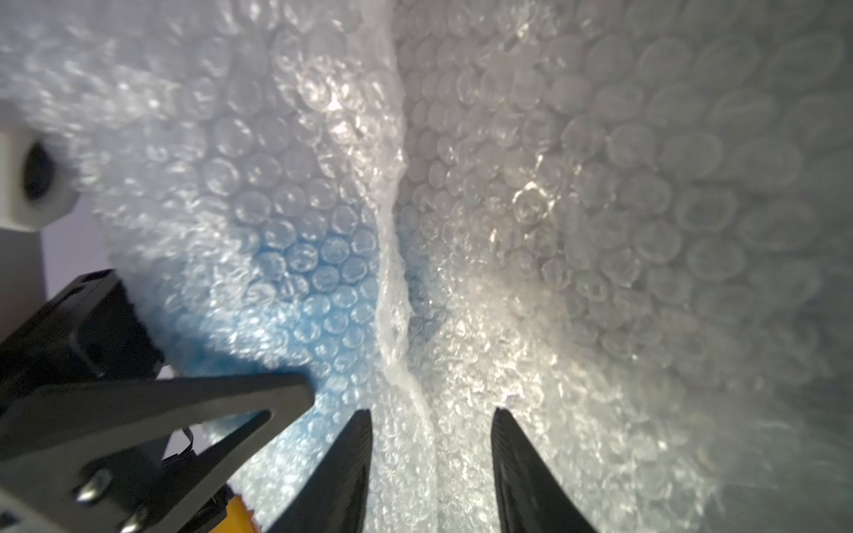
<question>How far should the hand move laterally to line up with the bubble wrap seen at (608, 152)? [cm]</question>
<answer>Right: 4.8 cm</answer>
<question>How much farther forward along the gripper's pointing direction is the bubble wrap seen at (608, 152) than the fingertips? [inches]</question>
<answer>0.9 in</answer>
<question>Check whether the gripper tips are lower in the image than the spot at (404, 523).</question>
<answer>No</answer>
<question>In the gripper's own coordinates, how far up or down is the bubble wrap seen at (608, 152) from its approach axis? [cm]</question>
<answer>Up: 7.6 cm</answer>
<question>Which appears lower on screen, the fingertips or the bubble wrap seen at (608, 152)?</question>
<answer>The fingertips</answer>
